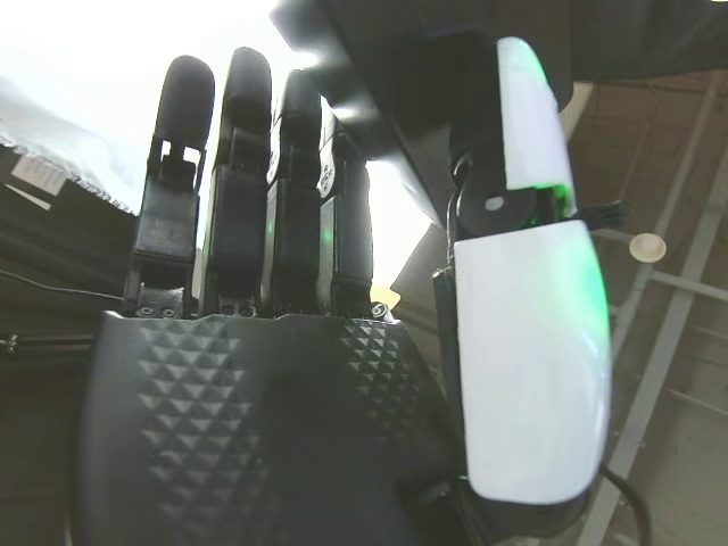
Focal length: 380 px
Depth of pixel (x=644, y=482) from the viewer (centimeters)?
The camera is 209.4 cm from pixel (x=644, y=482).
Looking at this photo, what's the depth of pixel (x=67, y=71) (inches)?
I'd say 11.4 in.
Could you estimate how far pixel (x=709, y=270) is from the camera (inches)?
I'd estimate 85.0 in.
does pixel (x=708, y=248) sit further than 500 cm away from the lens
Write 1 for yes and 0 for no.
0
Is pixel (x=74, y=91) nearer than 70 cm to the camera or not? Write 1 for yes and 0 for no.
1
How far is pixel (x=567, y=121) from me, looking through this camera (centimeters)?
Close to 230.5 cm.
